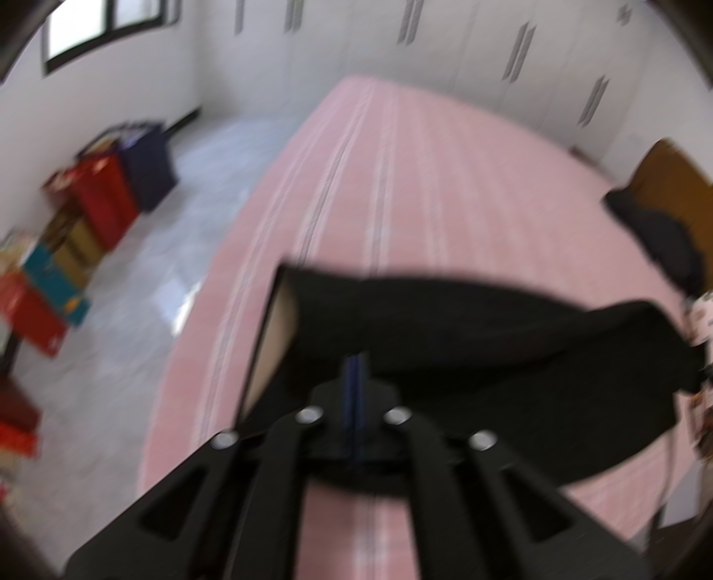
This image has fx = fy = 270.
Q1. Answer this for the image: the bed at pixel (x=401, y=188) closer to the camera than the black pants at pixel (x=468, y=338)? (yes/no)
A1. No

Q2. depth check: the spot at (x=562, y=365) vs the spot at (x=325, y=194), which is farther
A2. spot at (x=325, y=194)

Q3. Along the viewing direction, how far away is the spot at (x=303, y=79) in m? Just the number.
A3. 1.510

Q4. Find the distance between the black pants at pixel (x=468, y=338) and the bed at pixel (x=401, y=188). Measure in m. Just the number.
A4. 0.274

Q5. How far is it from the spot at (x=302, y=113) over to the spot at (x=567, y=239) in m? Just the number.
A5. 1.975

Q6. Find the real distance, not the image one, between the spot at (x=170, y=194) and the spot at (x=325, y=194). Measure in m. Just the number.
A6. 1.186

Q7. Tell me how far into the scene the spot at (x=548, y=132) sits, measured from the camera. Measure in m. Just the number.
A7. 1.544

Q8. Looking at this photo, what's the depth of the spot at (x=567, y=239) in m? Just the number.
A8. 0.460

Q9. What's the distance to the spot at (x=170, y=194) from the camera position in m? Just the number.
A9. 1.089

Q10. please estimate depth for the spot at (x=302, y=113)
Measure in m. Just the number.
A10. 1.741

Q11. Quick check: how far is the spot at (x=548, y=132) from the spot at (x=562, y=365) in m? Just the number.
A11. 2.308

